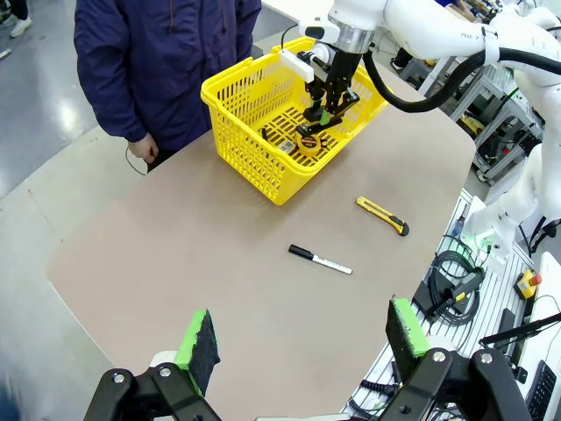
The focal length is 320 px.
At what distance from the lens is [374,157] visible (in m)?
0.80

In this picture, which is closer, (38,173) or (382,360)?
(382,360)

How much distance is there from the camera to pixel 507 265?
36.88 inches

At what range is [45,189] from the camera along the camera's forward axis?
142.7cm

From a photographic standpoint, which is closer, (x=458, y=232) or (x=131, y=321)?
(x=131, y=321)

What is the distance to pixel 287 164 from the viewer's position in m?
0.49

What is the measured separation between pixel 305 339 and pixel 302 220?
24.4cm

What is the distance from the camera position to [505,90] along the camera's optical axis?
1591mm

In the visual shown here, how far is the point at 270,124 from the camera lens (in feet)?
2.50

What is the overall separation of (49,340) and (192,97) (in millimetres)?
1252

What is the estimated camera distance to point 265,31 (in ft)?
8.12

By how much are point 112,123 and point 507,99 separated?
2107 mm

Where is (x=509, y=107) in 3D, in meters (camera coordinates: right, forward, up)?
(1.499, 1.588, 0.683)

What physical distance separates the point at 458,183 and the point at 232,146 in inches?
26.53

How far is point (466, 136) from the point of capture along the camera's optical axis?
975 mm

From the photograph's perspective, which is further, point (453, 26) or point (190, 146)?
point (190, 146)

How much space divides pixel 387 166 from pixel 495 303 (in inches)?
23.80

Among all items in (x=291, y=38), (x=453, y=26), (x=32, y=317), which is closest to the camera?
(x=453, y=26)

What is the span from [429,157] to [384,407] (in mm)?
694

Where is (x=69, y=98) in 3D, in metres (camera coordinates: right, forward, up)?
(-1.424, 1.747, 0.781)

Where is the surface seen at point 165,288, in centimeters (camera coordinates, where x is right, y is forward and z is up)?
(-20.2, 53.4, -13.6)

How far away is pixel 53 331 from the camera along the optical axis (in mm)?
1130

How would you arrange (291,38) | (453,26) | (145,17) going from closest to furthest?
(453,26) → (145,17) → (291,38)
